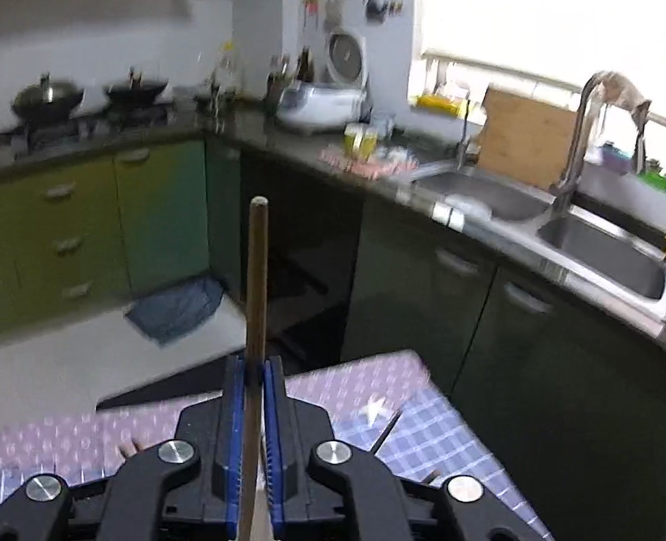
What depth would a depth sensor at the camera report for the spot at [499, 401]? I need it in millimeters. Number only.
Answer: 924
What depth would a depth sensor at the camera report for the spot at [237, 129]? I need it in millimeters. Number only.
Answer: 1547
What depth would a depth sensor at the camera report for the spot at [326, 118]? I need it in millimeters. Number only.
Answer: 1488
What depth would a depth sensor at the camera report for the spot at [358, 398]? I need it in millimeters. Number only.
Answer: 555
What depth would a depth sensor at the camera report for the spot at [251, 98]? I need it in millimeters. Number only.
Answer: 2101
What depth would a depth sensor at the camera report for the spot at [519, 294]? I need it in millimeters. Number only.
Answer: 811
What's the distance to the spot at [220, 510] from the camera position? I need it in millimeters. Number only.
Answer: 66
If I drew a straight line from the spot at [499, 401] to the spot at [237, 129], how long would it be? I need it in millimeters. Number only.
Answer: 1307
